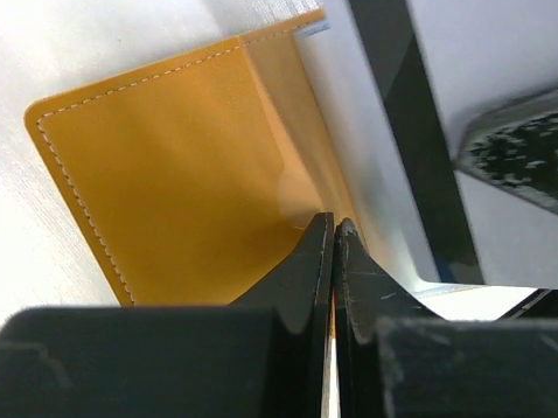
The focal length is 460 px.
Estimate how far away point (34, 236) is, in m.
0.13
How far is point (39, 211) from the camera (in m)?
0.13
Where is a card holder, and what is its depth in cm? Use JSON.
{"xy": [192, 164], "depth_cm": 12.6}
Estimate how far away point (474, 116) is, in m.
0.09
